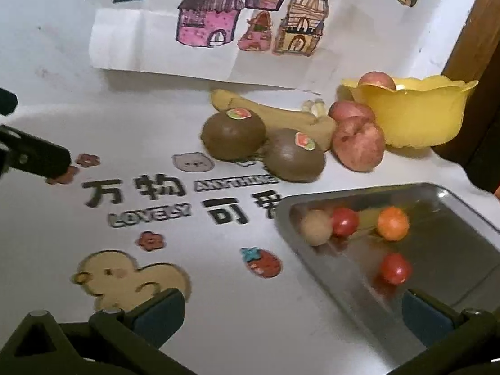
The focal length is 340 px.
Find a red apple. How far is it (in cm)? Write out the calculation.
Pixel: (358, 140)
Opposite edges: (353, 170), (363, 117)
Apparent span = √((363 - 353)² + (170 - 117)²) = 54 px
Physical span ≈ 6.3 cm
Distance from the camera = focal length × physical span / apparent span = 340 × 6.3 / 54 = 39.7 cm
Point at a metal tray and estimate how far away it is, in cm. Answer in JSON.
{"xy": [465, 264], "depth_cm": 31.8}
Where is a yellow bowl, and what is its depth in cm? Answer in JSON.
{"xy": [423, 114], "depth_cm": 41.9}
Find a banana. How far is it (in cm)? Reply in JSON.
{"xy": [320, 128], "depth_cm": 39.0}
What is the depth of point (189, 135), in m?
0.33
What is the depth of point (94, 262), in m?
0.18
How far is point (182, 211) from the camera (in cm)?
24.2
